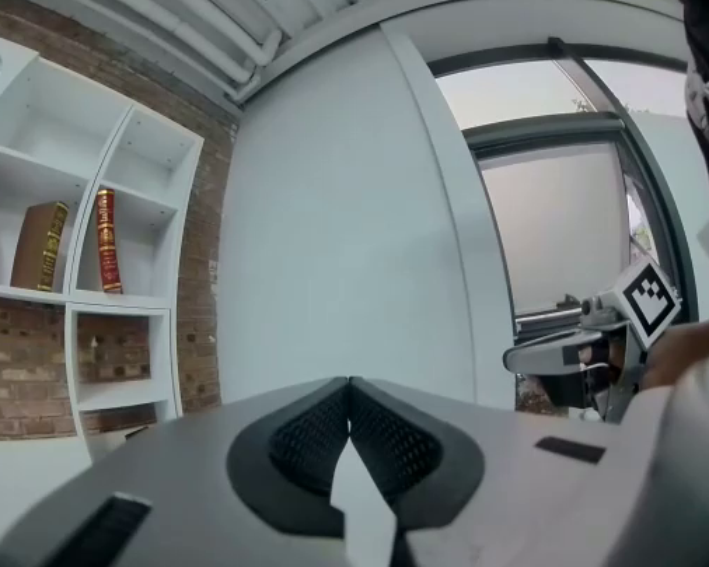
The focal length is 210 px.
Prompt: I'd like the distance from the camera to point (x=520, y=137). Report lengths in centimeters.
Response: 65.6 cm

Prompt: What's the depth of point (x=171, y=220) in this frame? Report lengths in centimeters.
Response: 54.7 cm

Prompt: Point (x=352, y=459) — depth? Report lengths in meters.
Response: 0.559 m

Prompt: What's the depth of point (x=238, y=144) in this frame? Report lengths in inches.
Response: 40.6 in

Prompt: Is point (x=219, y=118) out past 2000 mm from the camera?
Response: No

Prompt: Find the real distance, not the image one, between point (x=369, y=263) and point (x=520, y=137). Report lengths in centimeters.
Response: 86.7 cm

